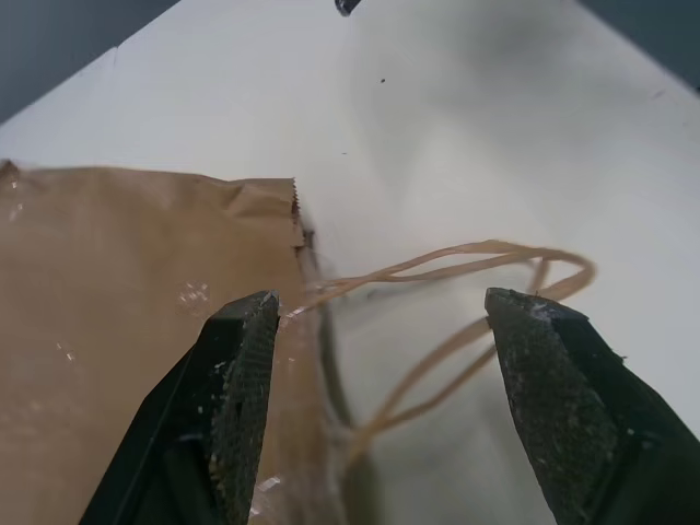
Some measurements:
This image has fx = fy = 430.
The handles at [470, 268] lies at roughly 181 mm from the camera.
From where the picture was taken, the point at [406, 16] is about 301 mm away.
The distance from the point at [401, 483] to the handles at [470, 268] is 87 mm.
